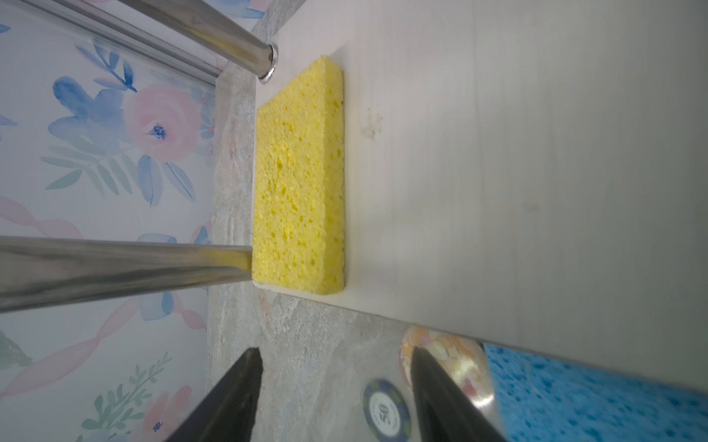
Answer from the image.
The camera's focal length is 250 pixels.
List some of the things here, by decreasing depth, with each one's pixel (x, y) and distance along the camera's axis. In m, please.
1. beige round object: [464, 360]; 0.144 m
2. yellow sponge: [299, 229]; 0.141 m

